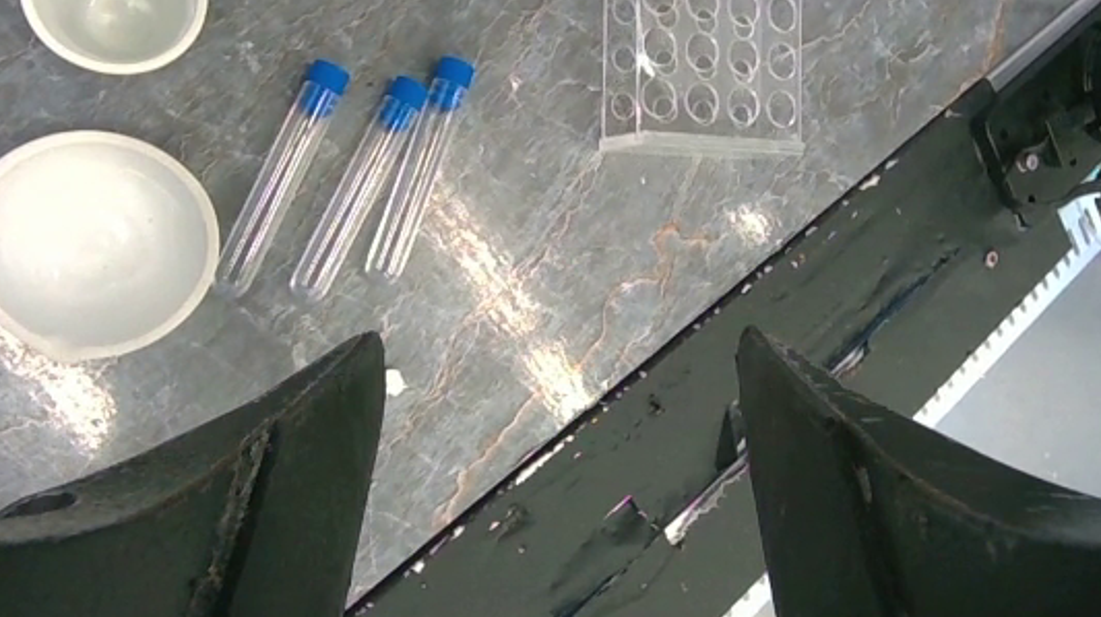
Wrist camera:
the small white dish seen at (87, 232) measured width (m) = 0.064
